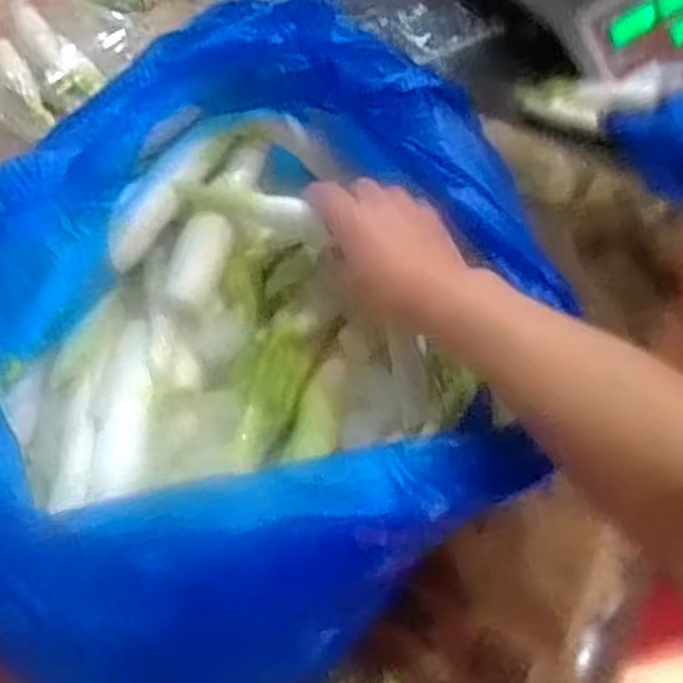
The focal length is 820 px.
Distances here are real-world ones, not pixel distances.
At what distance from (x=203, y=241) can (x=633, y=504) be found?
1.132 ft

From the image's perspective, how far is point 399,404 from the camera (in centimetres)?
57.8

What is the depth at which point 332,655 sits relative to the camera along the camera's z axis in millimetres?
465

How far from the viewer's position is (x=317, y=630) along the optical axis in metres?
0.46

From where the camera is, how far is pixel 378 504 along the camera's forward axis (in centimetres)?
45.7

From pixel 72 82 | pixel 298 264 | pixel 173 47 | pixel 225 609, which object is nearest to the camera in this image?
pixel 225 609

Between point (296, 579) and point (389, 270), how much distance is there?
190 mm

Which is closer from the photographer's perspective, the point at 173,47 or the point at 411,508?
the point at 411,508

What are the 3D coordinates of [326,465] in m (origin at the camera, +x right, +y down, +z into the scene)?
(-0.008, 0.067, 0.451)

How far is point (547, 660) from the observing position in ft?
1.88

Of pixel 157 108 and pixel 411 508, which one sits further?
pixel 157 108

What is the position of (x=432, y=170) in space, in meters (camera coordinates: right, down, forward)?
(0.065, -0.122, 0.580)

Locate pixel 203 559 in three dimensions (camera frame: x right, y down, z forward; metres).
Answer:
(-0.072, 0.113, 0.432)

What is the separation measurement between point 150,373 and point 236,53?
0.23 m

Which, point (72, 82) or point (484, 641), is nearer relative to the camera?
point (484, 641)

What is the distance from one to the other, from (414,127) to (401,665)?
1.229 ft

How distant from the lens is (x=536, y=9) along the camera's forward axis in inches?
32.45

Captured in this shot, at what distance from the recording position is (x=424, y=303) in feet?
1.59

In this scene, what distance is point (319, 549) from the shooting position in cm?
44.9

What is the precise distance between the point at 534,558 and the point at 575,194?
1.113ft

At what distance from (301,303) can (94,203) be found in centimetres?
16.9

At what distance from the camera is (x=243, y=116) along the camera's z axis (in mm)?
609

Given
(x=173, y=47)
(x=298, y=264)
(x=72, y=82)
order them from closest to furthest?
(x=173, y=47), (x=298, y=264), (x=72, y=82)
